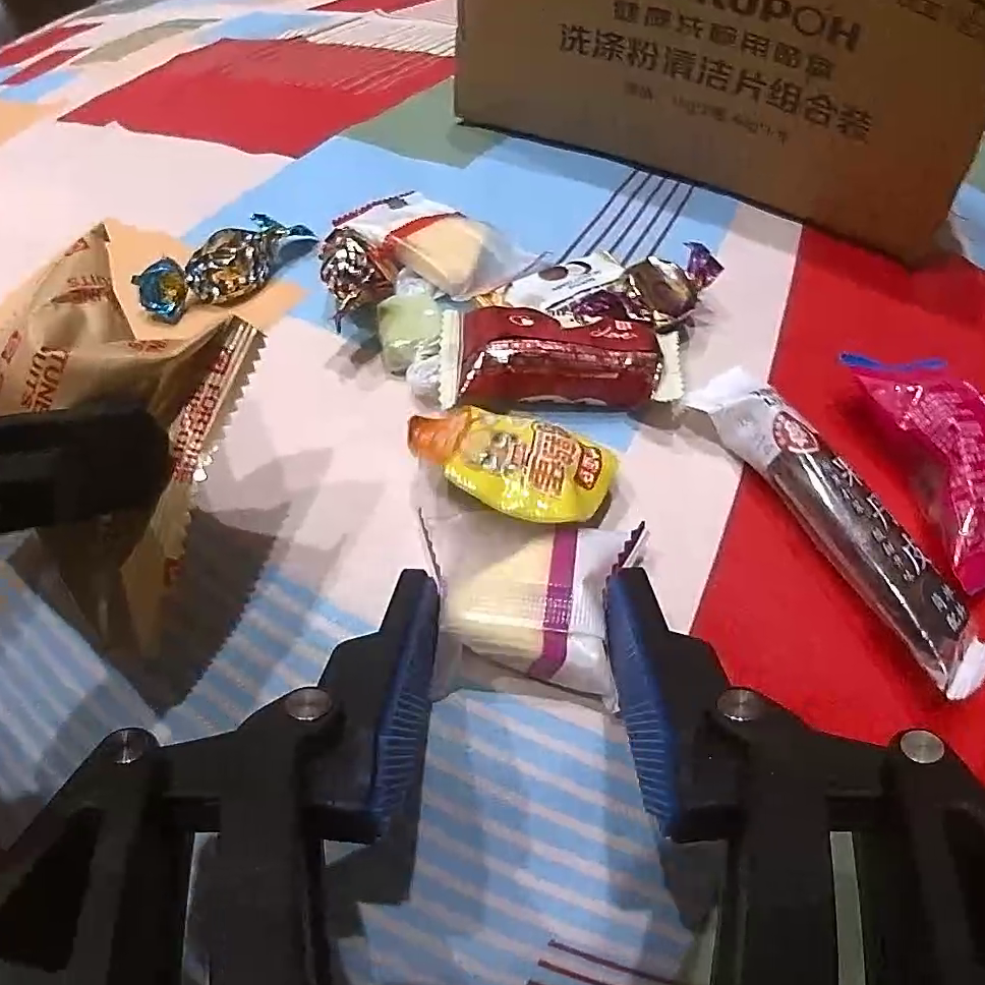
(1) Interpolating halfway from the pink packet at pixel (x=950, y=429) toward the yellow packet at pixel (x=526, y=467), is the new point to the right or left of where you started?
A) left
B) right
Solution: A)
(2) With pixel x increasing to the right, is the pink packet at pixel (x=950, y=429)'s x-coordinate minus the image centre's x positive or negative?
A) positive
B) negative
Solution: A)
